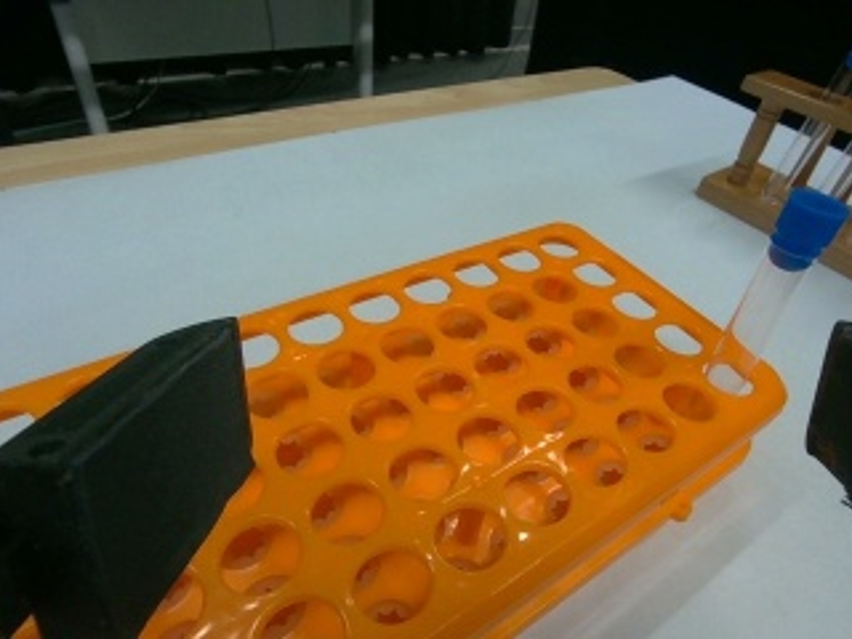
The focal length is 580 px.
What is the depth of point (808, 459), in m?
0.24
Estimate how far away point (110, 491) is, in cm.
5.8
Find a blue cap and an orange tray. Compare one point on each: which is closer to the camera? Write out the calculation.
Blue cap: at (813, 216), depth: about 15.6 cm
Orange tray: at (496, 424), depth: about 17.8 cm
Depths: 15.6 < 17.8
Closer: blue cap
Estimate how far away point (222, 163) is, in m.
0.36
